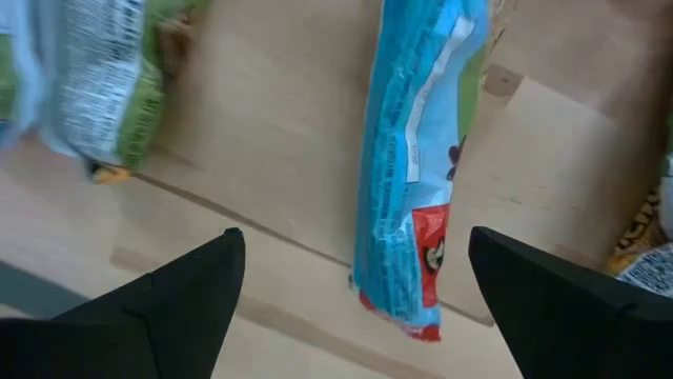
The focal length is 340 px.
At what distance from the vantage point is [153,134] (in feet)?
0.354

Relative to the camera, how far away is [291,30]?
106 mm

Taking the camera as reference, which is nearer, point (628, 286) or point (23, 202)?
point (628, 286)

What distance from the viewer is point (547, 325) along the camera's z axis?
0.076m

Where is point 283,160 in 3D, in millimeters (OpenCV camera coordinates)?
(-18, -10, 121)

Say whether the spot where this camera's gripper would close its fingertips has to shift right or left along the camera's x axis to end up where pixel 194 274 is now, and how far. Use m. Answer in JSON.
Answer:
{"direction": "left", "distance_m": 0.041}

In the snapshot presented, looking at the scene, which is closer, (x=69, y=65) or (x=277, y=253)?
(x=69, y=65)

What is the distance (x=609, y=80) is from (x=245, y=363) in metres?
0.177

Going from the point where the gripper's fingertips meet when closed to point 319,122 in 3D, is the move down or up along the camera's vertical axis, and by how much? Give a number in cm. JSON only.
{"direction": "up", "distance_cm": 4.1}

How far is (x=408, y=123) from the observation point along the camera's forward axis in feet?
0.297

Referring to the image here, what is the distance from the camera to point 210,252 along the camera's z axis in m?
0.086

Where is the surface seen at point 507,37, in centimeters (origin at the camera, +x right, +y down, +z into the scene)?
(5.1, -4.5, 10.1)

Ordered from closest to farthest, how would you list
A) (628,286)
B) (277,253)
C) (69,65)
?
(628,286), (69,65), (277,253)

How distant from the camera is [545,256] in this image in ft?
0.273

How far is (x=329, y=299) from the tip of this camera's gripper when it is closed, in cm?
4.3

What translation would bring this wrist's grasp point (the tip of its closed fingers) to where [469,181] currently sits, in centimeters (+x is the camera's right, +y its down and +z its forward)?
(3.6, -2.1, 0.8)

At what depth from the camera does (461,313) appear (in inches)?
5.38

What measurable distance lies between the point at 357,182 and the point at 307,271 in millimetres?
42

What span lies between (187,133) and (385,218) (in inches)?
2.96

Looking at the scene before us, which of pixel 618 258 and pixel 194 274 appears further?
pixel 618 258

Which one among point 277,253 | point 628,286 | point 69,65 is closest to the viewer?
point 628,286

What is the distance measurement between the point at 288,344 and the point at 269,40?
123mm

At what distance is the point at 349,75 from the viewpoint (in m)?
0.109

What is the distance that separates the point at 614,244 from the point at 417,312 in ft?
0.253

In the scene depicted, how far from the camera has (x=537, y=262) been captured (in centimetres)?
7.9

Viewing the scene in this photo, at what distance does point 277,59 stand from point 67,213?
0.351 ft

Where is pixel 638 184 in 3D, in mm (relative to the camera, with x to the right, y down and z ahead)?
(101, -1, 112)
